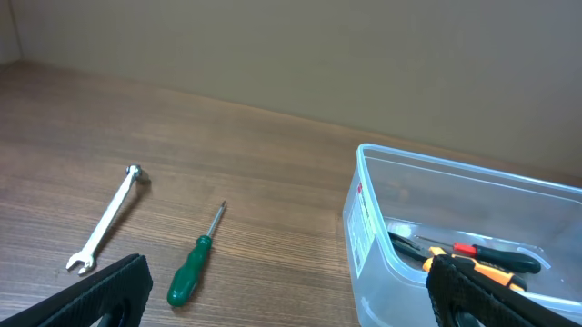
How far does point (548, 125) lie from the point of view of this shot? 59.9 centimetres.
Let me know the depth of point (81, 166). 35.7 centimetres, roughly.
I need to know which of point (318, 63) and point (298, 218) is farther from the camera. I think point (318, 63).
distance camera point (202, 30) Somewhere near 54.1 centimetres.
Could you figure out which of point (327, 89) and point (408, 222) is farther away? Point (327, 89) is further away.
